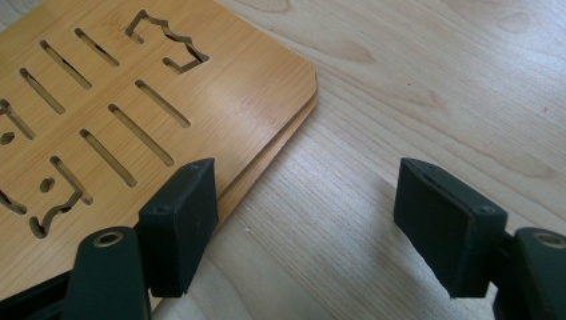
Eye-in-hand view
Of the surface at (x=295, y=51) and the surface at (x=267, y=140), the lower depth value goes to the surface at (x=267, y=140).
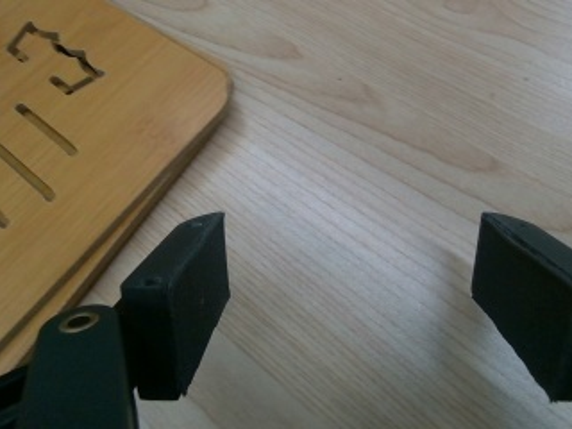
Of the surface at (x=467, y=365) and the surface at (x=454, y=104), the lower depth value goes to the surface at (x=467, y=365).
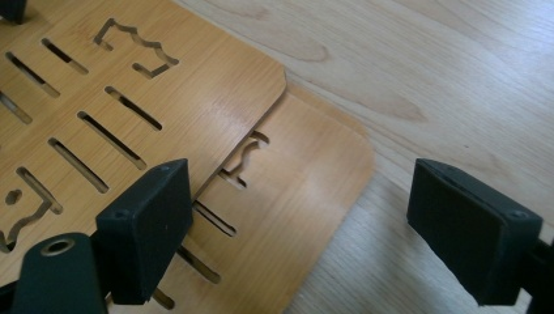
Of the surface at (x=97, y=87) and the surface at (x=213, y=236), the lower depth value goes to the surface at (x=213, y=236).
